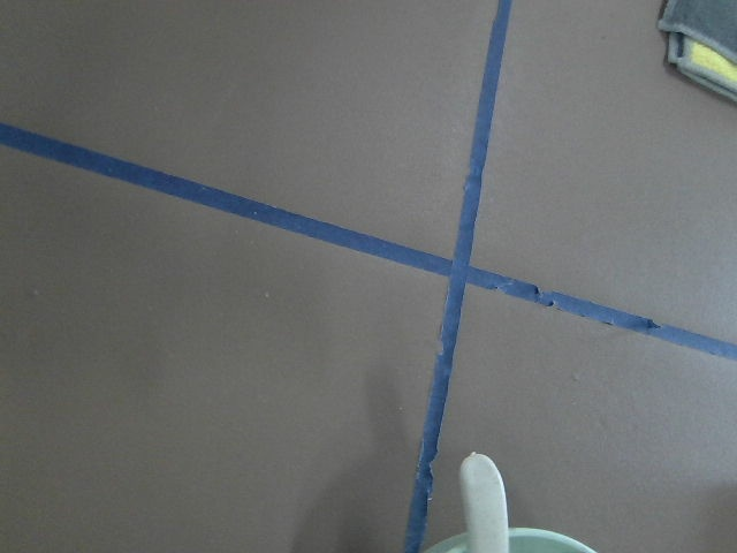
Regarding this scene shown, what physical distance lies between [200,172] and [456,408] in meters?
0.178

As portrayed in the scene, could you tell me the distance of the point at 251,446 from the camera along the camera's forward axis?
0.823 ft

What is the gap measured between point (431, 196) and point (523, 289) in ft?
0.245

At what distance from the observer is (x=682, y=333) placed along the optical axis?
33.0cm

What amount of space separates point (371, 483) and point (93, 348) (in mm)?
144

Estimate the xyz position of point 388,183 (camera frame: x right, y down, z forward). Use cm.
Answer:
(1.1, -5.3, 29.5)

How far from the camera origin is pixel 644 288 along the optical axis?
328 millimetres

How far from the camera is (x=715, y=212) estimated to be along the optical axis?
1.165 feet

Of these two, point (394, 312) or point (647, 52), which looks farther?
point (647, 52)

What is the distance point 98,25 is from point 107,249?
0.380ft

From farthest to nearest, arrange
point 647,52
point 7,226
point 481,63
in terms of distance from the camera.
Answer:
point 647,52 → point 481,63 → point 7,226

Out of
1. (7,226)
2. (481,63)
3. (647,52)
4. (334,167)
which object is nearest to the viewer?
(7,226)

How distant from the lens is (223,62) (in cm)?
28.3

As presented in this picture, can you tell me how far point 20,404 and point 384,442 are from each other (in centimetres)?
16.4

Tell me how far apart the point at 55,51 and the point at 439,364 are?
0.811 ft

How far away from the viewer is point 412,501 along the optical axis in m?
0.266

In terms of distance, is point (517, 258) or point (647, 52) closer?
point (517, 258)

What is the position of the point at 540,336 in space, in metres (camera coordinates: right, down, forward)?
(0.097, 0.032, 0.302)

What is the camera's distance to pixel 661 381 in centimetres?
31.9

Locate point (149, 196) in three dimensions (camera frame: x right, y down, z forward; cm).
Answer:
(-10.7, -4.0, 26.0)

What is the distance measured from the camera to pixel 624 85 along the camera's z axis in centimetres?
35.4

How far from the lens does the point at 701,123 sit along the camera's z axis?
1.201 ft

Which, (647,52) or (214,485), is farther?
(647,52)
